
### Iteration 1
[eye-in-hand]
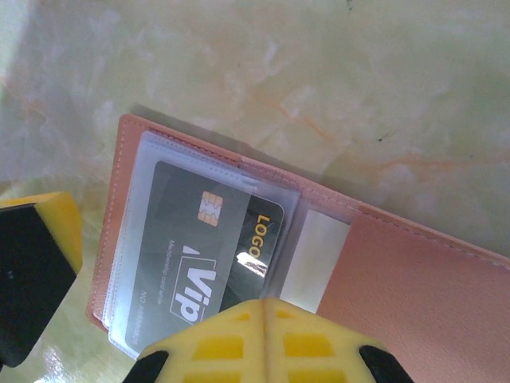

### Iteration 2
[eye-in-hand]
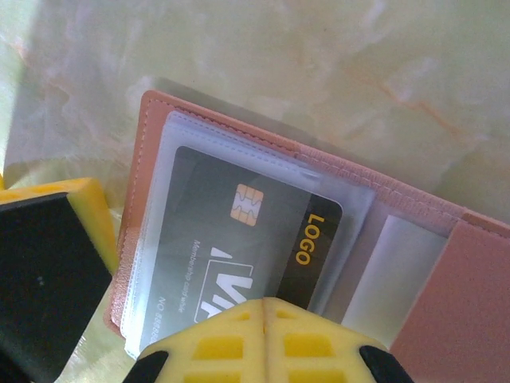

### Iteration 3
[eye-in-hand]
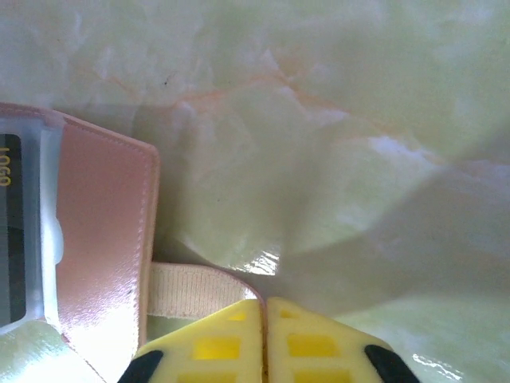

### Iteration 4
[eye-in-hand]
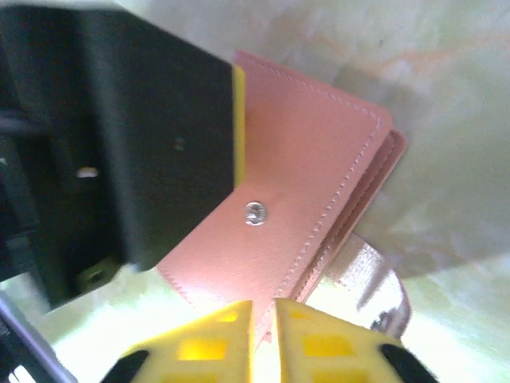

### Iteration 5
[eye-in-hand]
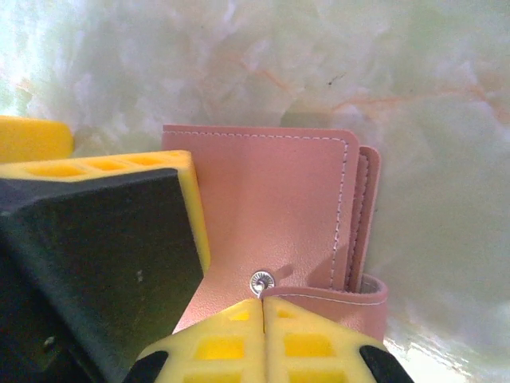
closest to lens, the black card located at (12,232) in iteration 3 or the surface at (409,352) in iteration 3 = surface at (409,352) in iteration 3
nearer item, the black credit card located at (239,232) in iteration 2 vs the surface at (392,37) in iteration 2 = surface at (392,37) in iteration 2
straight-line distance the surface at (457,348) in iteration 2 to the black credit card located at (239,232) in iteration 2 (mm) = 68
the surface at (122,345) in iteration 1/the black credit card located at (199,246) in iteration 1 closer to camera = black credit card located at (199,246) in iteration 1
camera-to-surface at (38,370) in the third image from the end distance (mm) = 167
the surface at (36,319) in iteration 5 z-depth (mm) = 56
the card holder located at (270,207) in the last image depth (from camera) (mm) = 103
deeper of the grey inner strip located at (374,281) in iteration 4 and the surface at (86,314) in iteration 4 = surface at (86,314) in iteration 4
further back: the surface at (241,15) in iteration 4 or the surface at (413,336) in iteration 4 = surface at (241,15) in iteration 4
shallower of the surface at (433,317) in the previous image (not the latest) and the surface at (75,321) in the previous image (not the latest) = surface at (433,317) in the previous image (not the latest)
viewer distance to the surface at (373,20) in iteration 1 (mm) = 93
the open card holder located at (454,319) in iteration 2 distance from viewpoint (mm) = 77
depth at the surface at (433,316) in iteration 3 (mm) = 83
